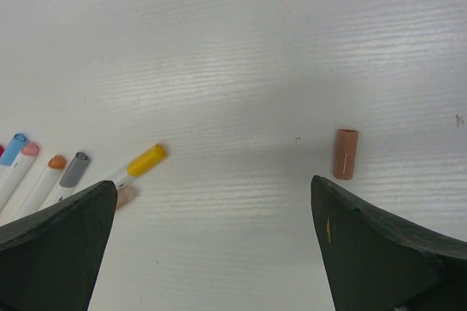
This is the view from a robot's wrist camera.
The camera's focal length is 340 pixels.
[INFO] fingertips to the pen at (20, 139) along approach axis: 10.5 cm
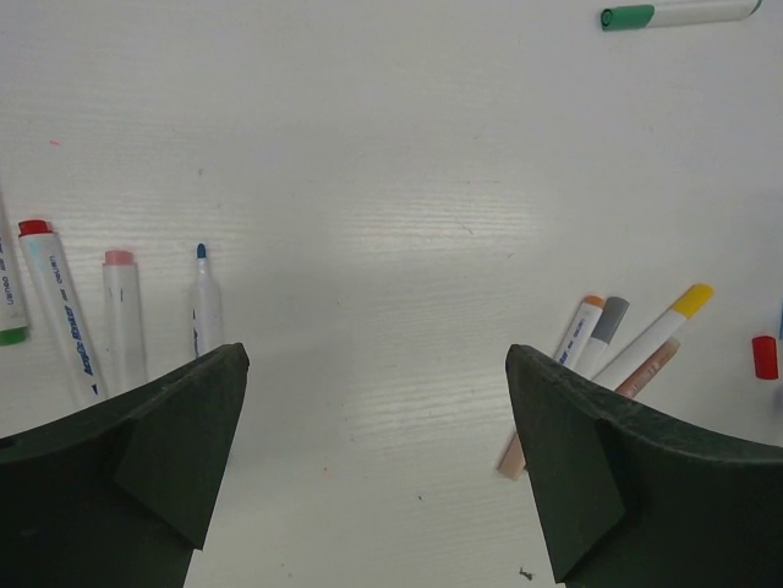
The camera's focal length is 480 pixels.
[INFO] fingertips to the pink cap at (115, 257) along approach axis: 7.3 cm
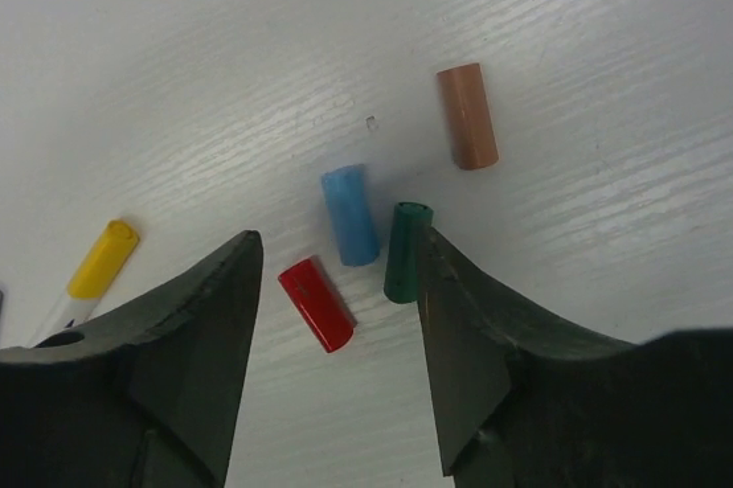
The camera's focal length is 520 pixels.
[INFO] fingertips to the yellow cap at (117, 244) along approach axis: 1.9 cm
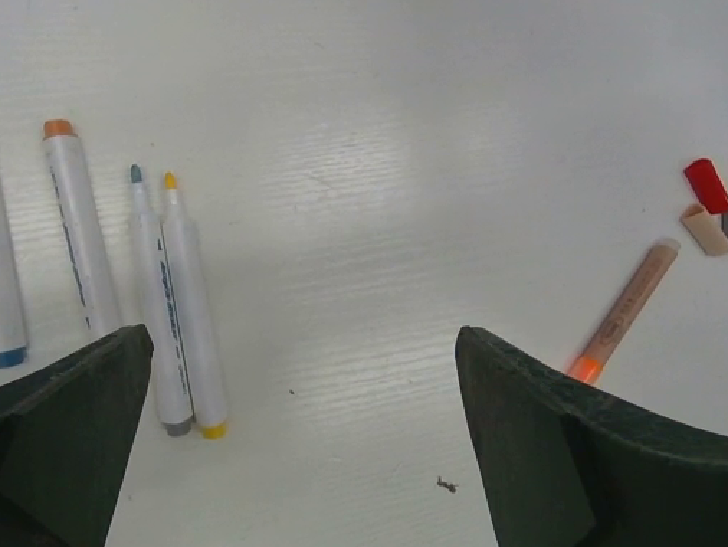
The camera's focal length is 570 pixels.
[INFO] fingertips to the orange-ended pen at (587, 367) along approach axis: 6.2 cm
